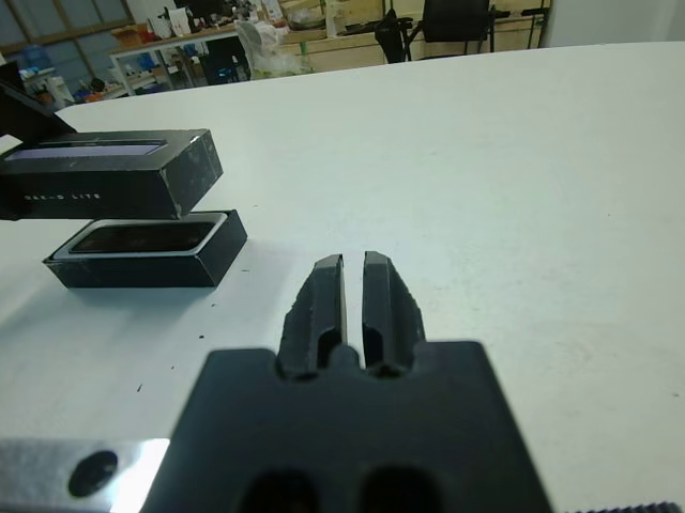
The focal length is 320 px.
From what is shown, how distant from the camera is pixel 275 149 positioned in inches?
12.81

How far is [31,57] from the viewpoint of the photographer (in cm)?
280.6

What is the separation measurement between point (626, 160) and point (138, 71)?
4618mm

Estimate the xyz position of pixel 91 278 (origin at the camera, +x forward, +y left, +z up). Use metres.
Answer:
(0.182, 0.151, -0.002)

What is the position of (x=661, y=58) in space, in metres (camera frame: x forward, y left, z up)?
(0.400, -0.410, 0.288)

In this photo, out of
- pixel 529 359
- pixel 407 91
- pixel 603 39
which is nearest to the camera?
pixel 529 359

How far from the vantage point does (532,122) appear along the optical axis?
0.288m

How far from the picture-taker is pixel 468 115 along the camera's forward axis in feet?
1.058

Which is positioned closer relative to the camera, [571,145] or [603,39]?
[571,145]

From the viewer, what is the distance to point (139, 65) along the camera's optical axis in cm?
340.8

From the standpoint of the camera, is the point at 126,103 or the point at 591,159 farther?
the point at 126,103

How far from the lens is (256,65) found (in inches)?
87.82

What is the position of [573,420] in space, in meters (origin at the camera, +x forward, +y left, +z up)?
(0.102, -0.071, -0.047)

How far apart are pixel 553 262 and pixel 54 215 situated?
25.3 cm

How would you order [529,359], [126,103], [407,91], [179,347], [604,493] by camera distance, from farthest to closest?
1. [126,103]
2. [407,91]
3. [179,347]
4. [529,359]
5. [604,493]

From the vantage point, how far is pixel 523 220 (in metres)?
0.184

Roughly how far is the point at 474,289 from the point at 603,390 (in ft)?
0.198

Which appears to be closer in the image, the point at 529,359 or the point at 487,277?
the point at 529,359

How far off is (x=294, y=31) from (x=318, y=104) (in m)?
2.370

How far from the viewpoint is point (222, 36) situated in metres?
2.589

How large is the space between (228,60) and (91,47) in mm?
1986

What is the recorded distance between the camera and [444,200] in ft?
0.691

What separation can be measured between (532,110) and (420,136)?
117 millimetres
